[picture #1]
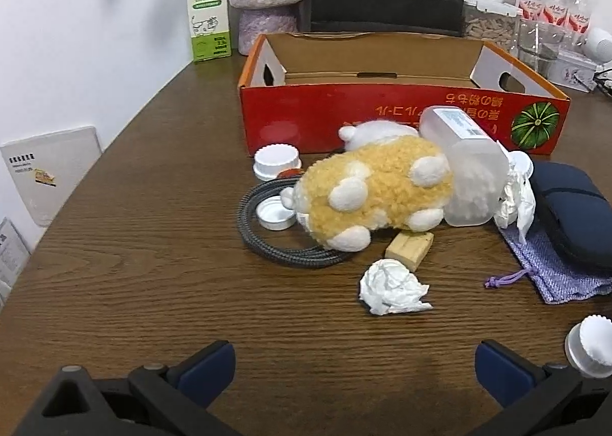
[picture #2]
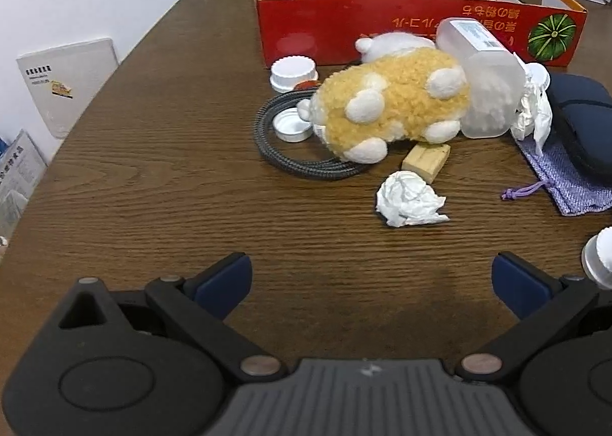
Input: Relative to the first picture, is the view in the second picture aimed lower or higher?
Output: lower
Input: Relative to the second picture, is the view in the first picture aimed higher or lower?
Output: higher
